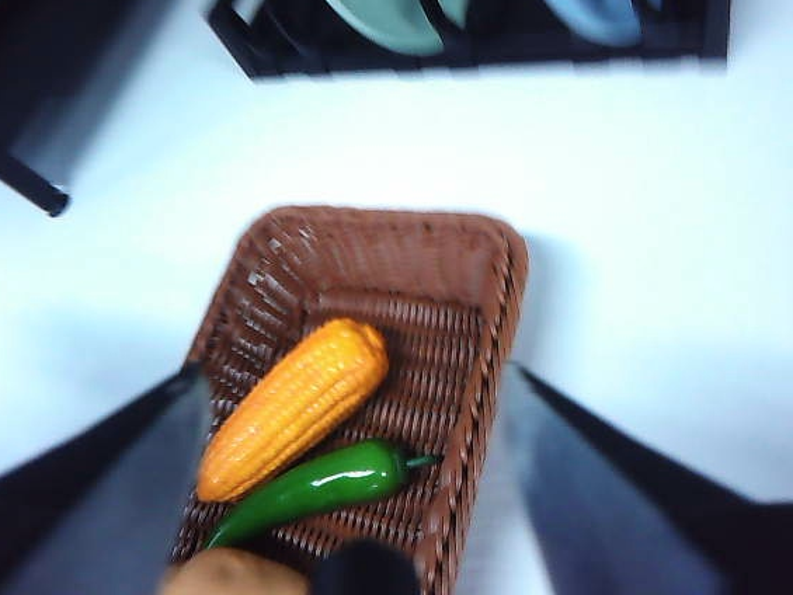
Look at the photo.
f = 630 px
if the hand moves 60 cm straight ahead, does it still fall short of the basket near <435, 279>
no

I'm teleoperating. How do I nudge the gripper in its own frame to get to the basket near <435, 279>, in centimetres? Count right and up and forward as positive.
5.0, -8.4, 25.6

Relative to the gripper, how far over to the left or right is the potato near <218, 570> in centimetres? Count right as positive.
-1.3

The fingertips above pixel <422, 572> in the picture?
yes

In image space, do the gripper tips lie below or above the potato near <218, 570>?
above

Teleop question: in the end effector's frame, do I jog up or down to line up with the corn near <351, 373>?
down

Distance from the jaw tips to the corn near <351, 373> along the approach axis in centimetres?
19.8

